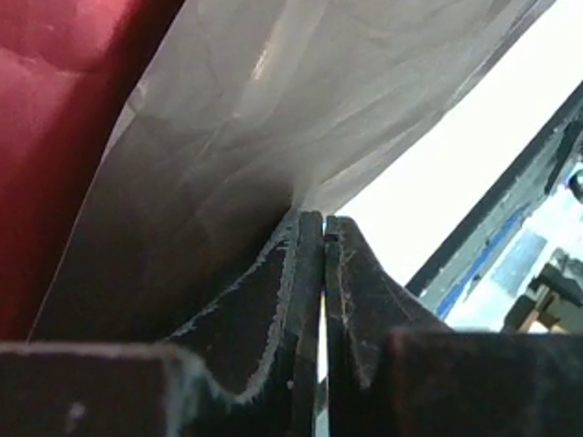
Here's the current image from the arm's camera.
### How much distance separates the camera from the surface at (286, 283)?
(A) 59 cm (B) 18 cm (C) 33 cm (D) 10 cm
(D)

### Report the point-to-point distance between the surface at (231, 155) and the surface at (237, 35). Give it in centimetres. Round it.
2 cm.

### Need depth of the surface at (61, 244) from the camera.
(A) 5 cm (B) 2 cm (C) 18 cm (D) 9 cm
(D)

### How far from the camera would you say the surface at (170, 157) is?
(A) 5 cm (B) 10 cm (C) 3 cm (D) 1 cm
(B)

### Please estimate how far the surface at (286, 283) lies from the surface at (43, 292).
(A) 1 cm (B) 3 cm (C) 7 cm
(B)

